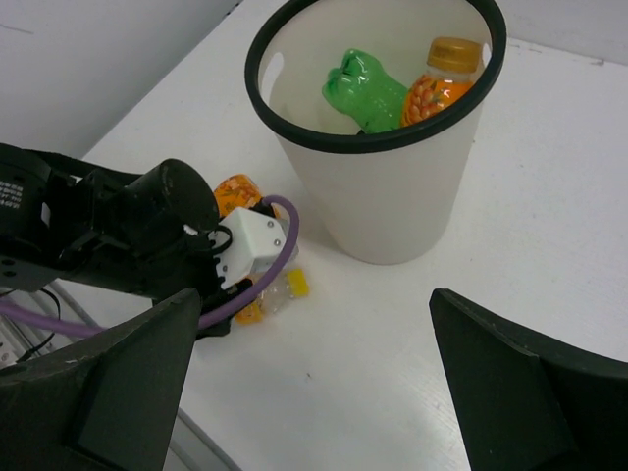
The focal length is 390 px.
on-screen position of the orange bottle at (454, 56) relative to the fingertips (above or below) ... above
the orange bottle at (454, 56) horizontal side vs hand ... right
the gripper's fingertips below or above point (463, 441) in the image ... above
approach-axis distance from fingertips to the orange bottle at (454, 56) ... 22.1 centimetres
